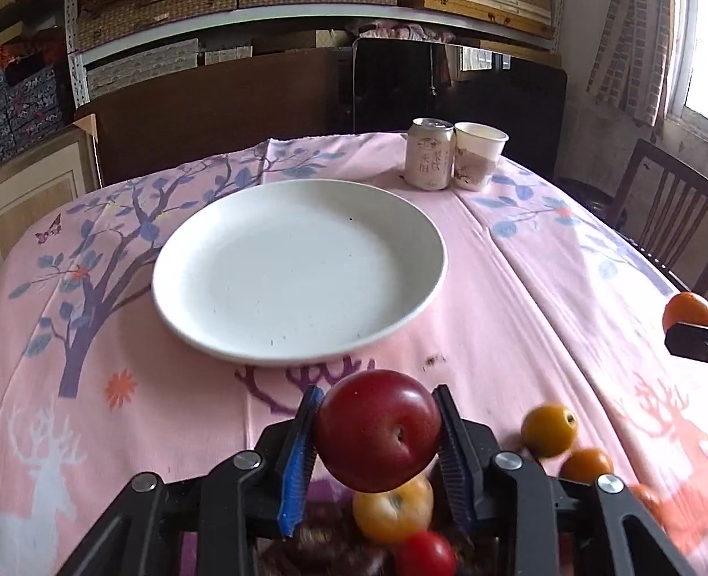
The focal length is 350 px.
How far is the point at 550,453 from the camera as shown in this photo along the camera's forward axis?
16.8cm

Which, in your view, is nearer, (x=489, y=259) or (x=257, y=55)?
(x=489, y=259)

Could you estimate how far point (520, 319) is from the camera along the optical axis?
10.89 inches

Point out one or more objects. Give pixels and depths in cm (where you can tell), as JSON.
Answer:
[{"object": "drink can", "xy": [429, 154], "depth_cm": 41.9}, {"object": "wooden chair", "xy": [675, 215]}, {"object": "paper cup", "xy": [477, 155], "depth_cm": 41.8}, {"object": "red plum", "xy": [378, 430], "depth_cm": 8.7}, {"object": "white plate", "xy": [299, 271], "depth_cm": 31.3}]

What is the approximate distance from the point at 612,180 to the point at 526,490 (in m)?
1.66

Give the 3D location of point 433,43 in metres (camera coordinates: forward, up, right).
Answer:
(0.945, 0.828, 0.248)

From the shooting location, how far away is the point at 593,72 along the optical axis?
1.01m

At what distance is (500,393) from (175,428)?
227 millimetres

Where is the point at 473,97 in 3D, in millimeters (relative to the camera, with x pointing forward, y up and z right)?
(1102, 715, 427)

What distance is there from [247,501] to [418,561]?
100 millimetres

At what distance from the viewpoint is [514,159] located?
1.29m

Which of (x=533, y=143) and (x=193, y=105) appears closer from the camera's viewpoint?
(x=193, y=105)

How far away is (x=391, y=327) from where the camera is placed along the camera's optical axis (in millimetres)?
220

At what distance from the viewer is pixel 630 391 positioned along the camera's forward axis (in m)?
0.21

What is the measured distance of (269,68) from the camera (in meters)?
0.94

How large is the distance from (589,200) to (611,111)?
0.43 meters

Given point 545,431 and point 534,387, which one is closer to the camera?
point 545,431

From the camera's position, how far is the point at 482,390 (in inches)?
8.90
